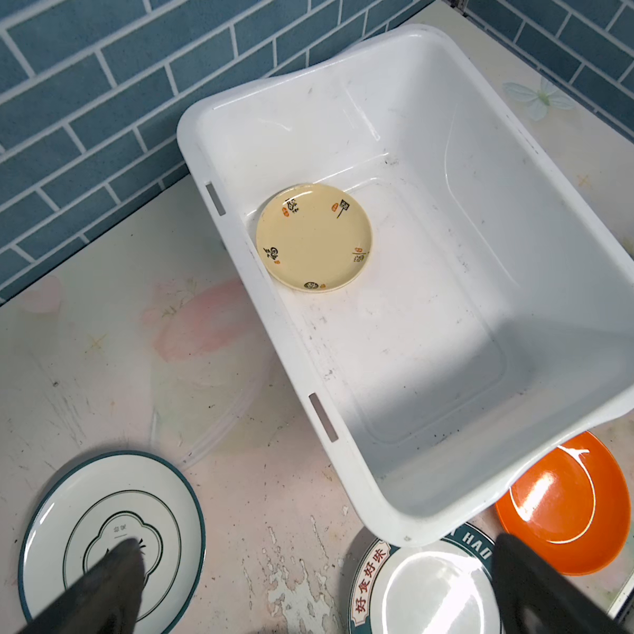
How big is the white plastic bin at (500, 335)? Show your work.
Physical size ≈ 41.1 cm
Edges: (337, 56), (538, 458)
Apparent size = √((538 - 337)² + (458 - 56)²) = 449 px
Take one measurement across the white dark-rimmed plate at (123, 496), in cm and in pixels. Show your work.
Physical size ≈ 17.9 cm
Edges: (27, 529), (204, 549)
Apparent size = √((204 - 27)² + (549 - 529)²) = 178 px
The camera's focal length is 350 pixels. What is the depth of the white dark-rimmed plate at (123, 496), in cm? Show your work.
Depth = focal length · physical size / apparent size = 350 · 17.9 / 178 = 35.2 cm
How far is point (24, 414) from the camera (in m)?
0.405
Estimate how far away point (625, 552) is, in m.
0.390
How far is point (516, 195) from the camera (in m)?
0.379
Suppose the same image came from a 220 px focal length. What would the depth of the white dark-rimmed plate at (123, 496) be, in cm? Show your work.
Depth = focal length · physical size / apparent size = 220 · 17.9 / 178 = 22.1 cm
